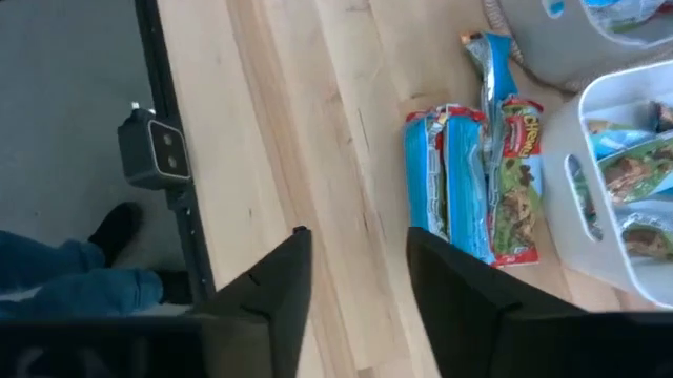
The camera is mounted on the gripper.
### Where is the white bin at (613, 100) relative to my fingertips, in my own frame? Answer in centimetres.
19.4 centimetres right, 2.7 centimetres up and 16.0 centimetres forward

